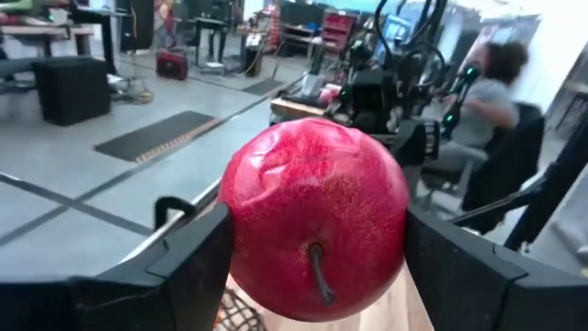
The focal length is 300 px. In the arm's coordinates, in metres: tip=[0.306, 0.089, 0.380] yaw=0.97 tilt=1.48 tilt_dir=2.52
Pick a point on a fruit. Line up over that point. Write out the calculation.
Fruit: pixel (315, 219)
Going straight down, the gripper lands at: (323, 219)
Error right in the image ≈ -0.004 m
Error up in the image ≈ -0.011 m
Image right, in the arm's axes = (cos(yaw), sin(yaw)) = (cos(0.97), sin(0.97)) = (0.565, 0.825)
Image up, in the arm's axes = (-sin(yaw), cos(yaw)) = (-0.825, 0.565)
Move = error right × image right + error up × image up = -0.004 × (0.565, 0.825) + (-0.011) × (-0.825, 0.565) = (0.007, -0.010) m
Target = tip + move = (0.306, 0.089) + (0.007, -0.010) = (0.313, 0.079) m
Distance to move = √(0.007² + (-0.010)²) = 0.012 m
Lined up already (within 0.02 m)? 0.012 < 0.02, so yes
